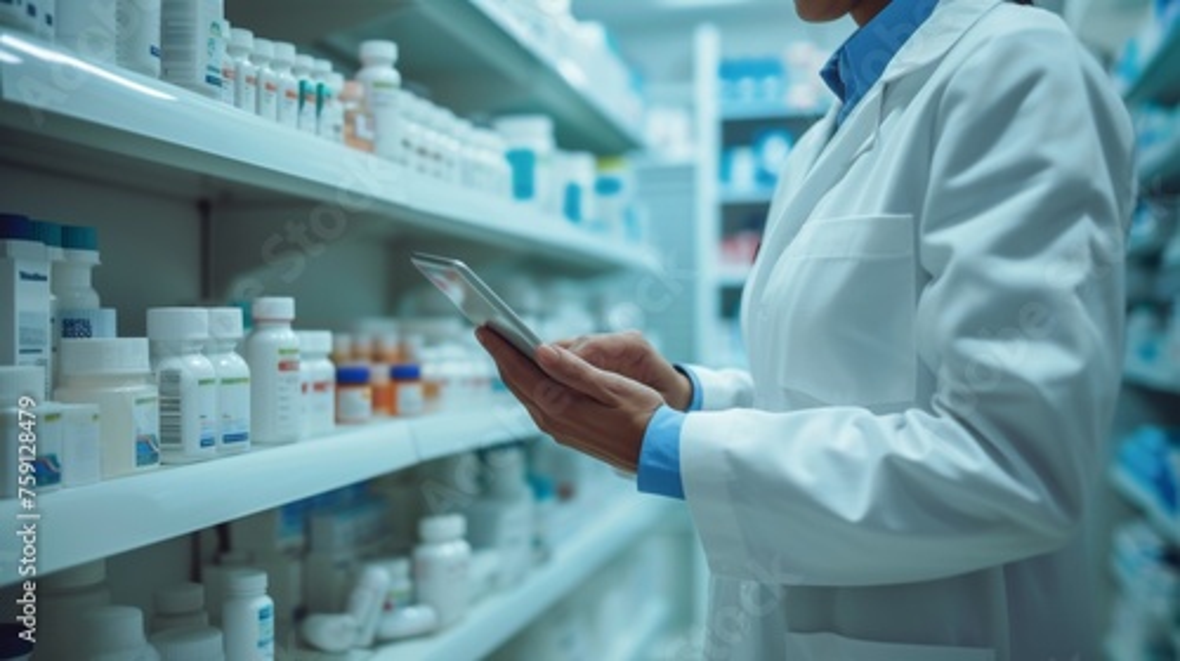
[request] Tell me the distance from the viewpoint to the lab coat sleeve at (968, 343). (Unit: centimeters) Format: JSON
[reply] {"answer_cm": 87}
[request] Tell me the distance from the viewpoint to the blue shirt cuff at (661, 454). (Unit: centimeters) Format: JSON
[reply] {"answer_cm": 95}
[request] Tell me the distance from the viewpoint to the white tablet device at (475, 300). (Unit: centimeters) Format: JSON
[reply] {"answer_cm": 98}
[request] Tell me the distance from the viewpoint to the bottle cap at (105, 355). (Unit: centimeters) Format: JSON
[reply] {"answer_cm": 91}
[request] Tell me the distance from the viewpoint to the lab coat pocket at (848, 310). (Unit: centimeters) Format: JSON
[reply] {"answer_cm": 100}
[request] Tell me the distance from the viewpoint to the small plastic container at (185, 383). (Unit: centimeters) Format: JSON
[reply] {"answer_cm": 98}
